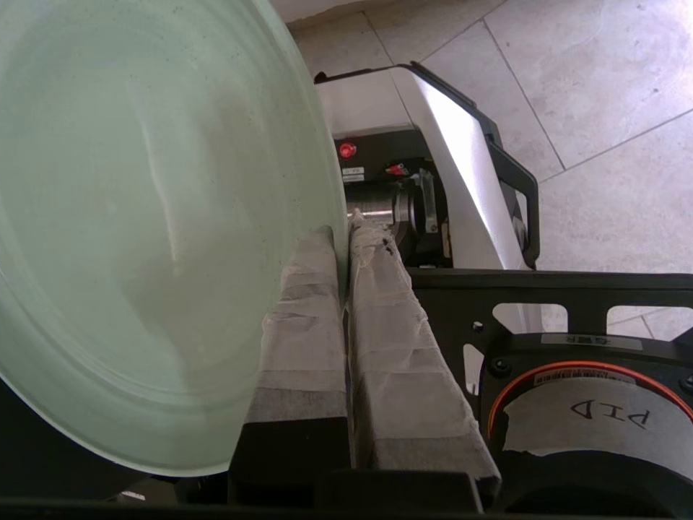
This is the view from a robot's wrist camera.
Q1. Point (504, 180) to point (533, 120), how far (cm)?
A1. 24.0 centimeters

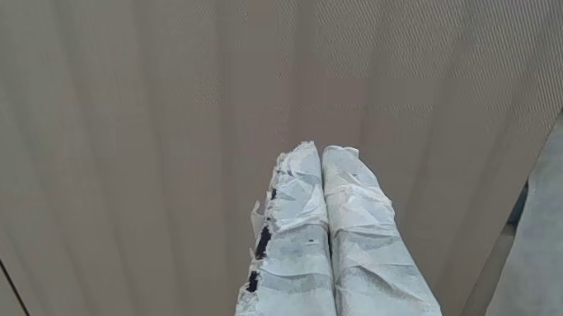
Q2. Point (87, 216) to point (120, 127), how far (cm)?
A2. 9.4 centimeters

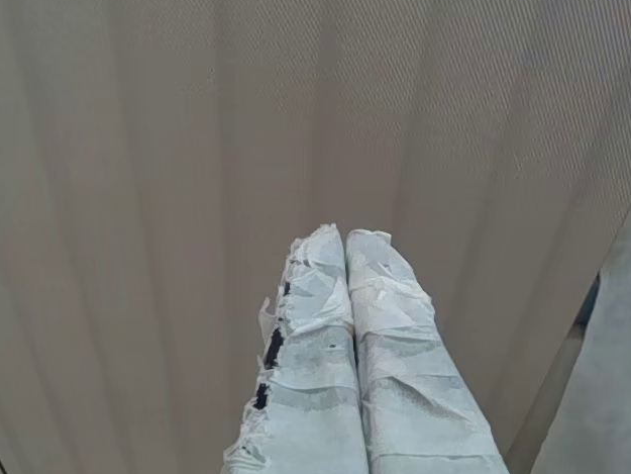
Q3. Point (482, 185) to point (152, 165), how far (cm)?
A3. 16.5 centimeters

